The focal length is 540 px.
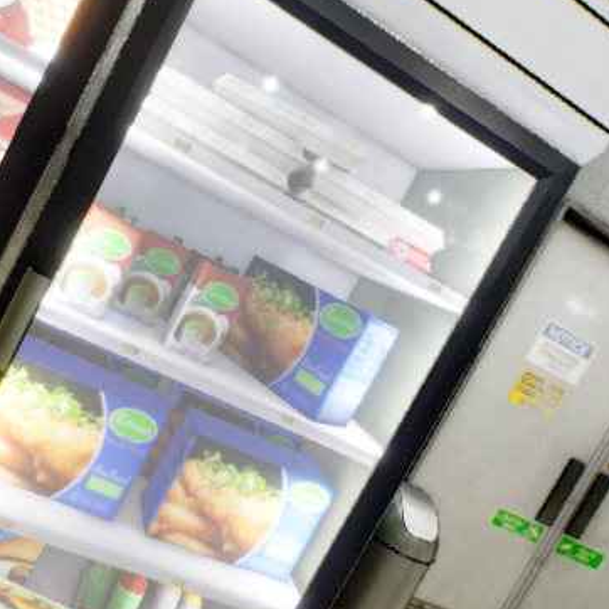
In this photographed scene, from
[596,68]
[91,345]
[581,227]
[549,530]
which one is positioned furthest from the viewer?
[549,530]

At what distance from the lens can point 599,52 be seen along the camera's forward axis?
1.26 metres

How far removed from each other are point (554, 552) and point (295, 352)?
236 cm

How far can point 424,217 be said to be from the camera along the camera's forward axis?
1.77 metres

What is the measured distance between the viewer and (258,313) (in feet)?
4.89

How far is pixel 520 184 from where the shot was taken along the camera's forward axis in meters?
1.48

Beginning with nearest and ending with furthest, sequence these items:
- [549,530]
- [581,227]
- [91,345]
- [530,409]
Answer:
[91,345] < [581,227] < [530,409] < [549,530]

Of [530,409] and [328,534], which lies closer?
[328,534]

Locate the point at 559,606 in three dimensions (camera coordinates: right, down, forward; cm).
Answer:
(126, 154, 315)

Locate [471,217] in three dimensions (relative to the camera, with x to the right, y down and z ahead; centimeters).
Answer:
(44, -25, 158)

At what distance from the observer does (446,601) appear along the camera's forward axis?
2890 millimetres

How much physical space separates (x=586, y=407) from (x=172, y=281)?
7.71 ft

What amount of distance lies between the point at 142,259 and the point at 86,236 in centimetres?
22

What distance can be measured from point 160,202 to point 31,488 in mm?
900

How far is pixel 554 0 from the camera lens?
1189 millimetres

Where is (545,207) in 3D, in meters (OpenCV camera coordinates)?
(0.53, -0.22, 1.32)

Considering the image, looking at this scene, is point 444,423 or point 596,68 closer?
point 596,68

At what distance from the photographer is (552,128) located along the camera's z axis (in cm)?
128

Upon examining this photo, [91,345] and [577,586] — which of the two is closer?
[91,345]

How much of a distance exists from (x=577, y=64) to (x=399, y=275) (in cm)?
58

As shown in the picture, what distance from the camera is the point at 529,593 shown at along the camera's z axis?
10.0ft

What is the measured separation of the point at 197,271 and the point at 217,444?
1.41 ft

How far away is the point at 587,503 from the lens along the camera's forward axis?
304 cm
